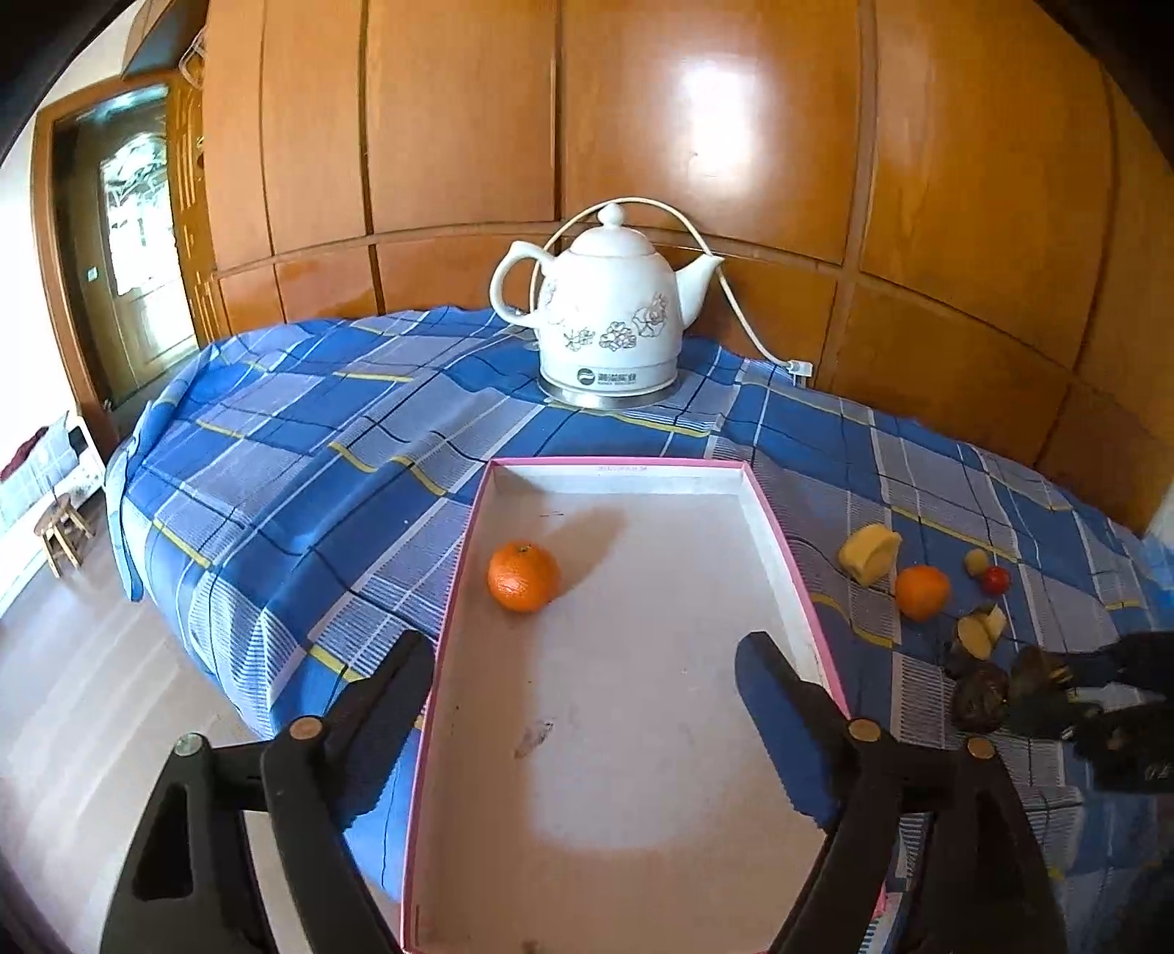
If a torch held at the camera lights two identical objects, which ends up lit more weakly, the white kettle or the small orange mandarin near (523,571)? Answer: the white kettle
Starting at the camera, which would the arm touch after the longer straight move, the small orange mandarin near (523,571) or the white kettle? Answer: the white kettle
